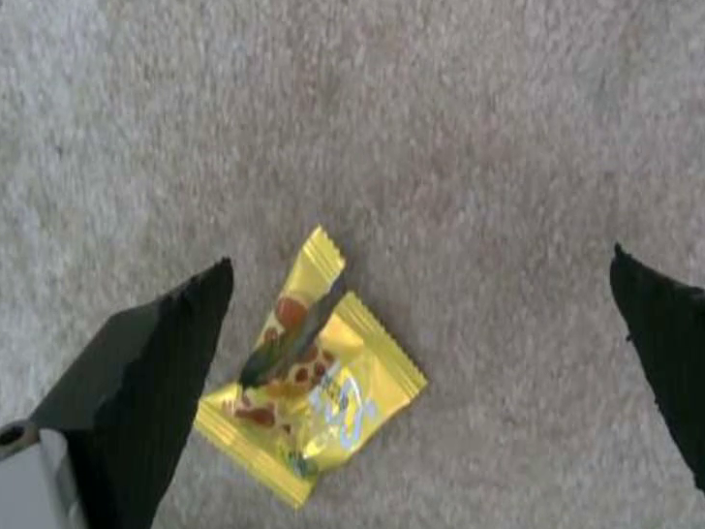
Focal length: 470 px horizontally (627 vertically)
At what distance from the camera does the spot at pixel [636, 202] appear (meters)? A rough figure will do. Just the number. 0.14
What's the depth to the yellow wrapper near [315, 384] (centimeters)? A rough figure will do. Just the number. 17
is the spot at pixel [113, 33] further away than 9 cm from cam Yes.
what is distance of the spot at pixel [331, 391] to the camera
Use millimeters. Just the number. 171
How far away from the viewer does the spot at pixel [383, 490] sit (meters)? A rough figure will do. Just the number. 0.20
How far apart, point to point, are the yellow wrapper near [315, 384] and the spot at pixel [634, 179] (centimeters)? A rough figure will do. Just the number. 12
